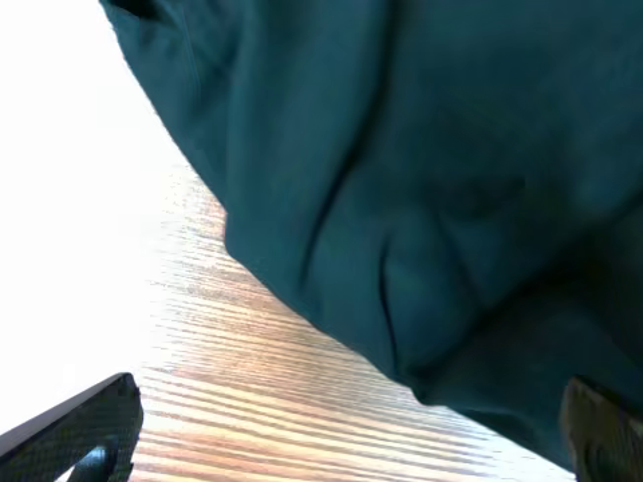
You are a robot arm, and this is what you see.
Tell me if the surface at 639,184 is beyond 340 mm from the camera.
no
Tell me if the surface at 208,297 is beyond 300 mm from the camera.
no
Tell me if the surface at 512,142 is beyond 66 mm from the camera.
yes
